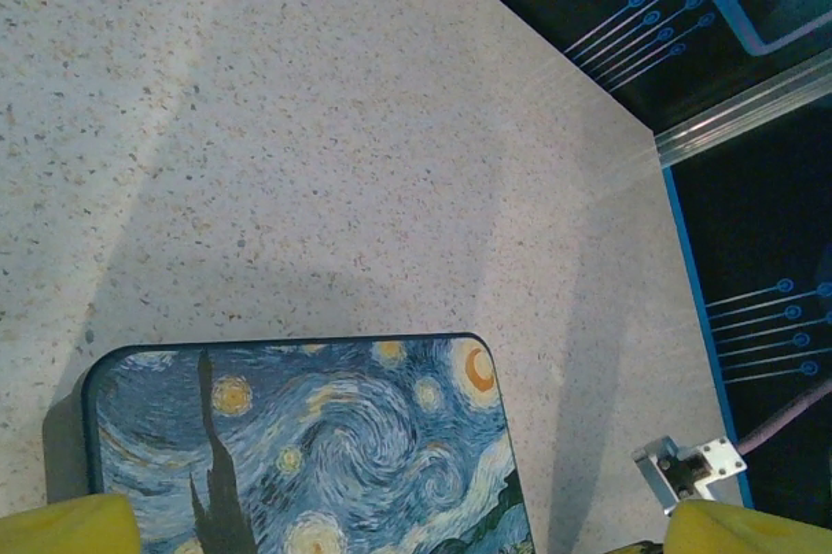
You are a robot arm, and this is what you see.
Hey, is the dark-blue box at (324, 453) within 60 mm of your fingertips right now?
=> No
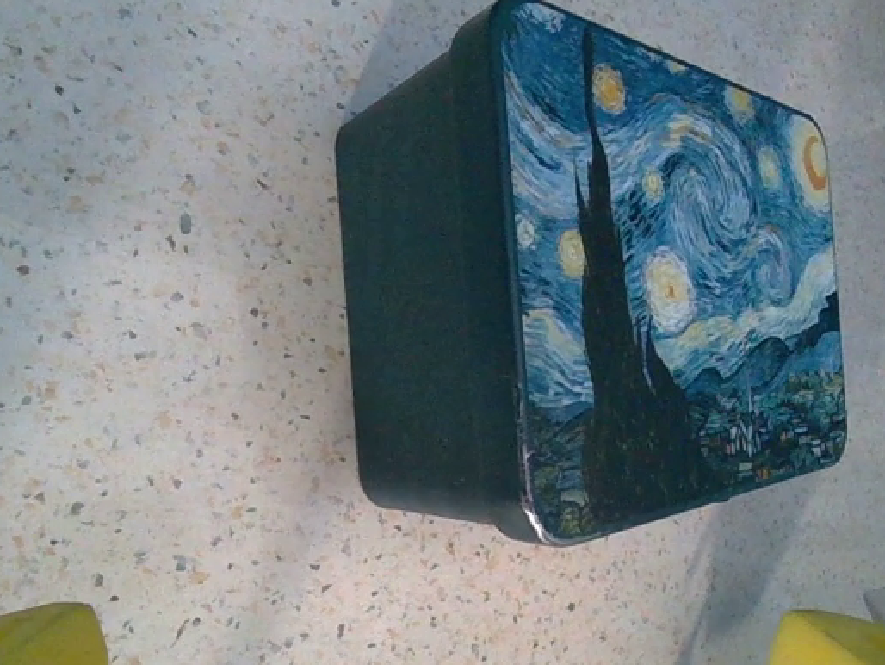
Hey, is the Starry Night tin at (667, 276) within 58 mm of your fingertips right now?
=> No
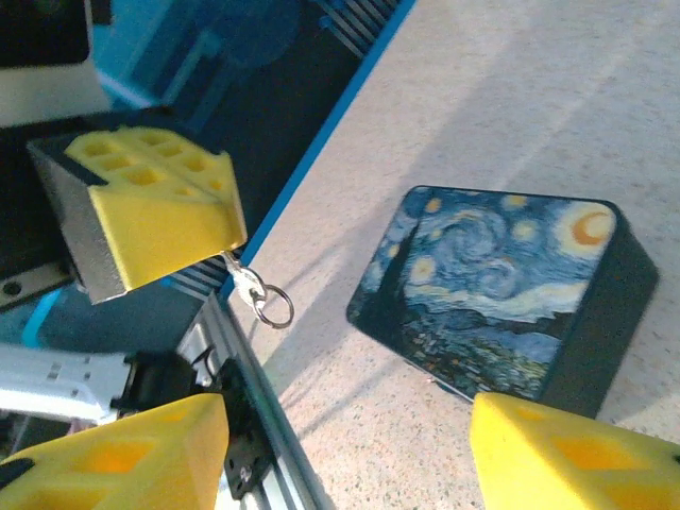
Hey, is the key at (247, 285) within 100 mm of your fingertips right now?
=> Yes
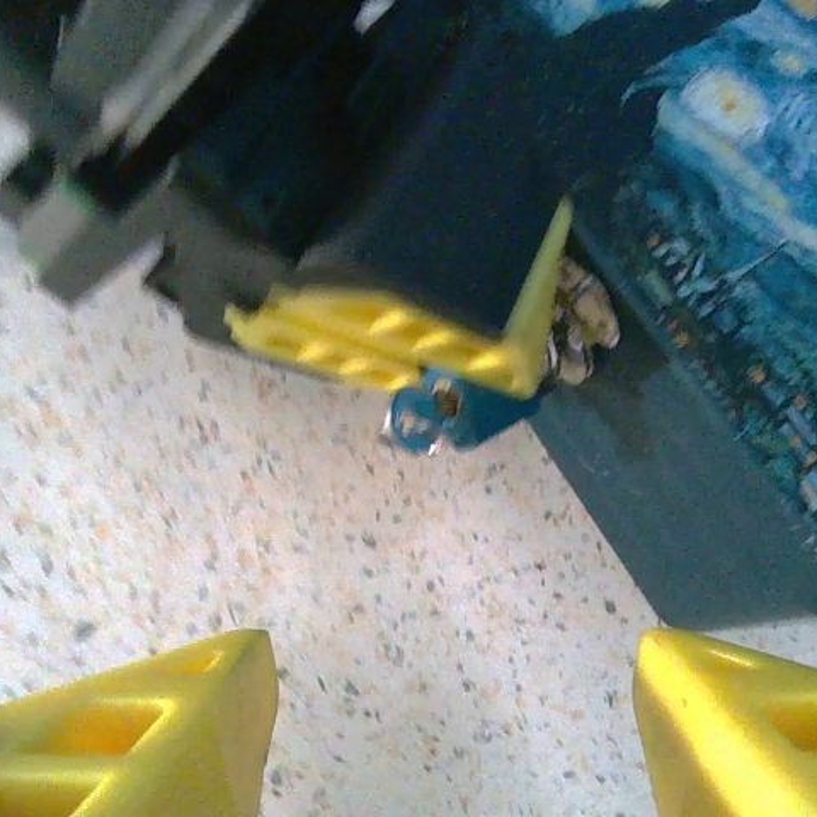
Hey, is the tiny padlock at (443, 414) within 40 mm of your fingertips right now?
=> No
